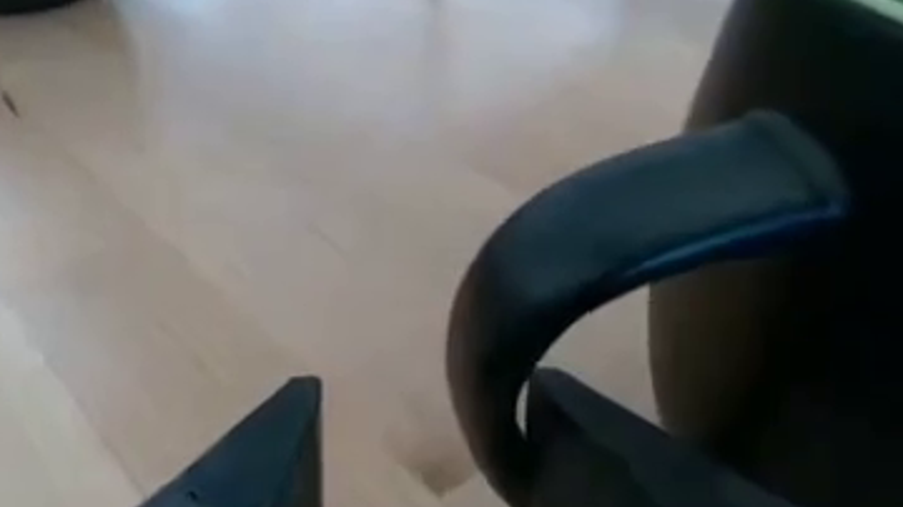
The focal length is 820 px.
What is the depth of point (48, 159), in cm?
28.5
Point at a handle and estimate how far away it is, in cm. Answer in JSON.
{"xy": [726, 192], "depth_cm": 7.7}
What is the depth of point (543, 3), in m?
0.381
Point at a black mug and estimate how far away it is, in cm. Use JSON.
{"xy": [896, 181], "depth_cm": 7.1}
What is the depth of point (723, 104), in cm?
9.2
